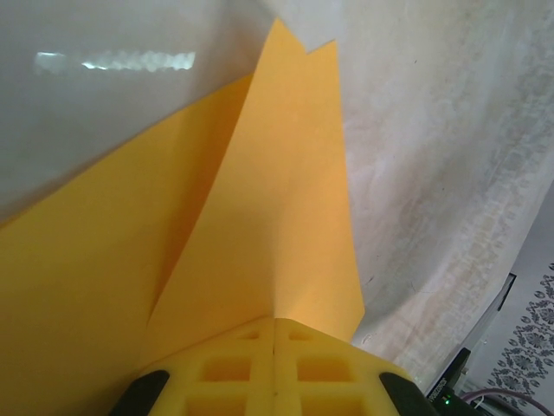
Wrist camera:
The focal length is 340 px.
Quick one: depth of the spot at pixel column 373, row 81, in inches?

3.3 in

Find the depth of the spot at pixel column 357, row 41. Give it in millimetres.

74 mm

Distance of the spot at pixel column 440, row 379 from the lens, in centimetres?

41.2 cm

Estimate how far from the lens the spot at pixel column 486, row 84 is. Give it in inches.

5.4 in

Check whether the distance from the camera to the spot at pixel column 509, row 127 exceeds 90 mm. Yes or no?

yes

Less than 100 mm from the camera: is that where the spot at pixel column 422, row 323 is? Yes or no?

no

